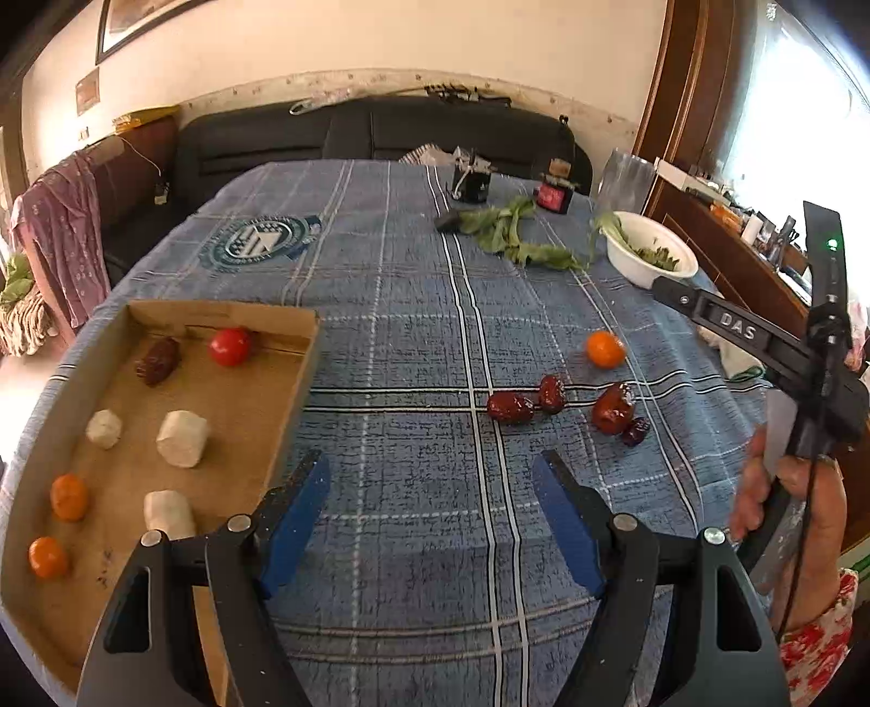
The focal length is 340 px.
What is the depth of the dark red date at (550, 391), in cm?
23.8
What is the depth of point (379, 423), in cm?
20.9
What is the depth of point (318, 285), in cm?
29.5
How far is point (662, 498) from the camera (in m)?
0.187
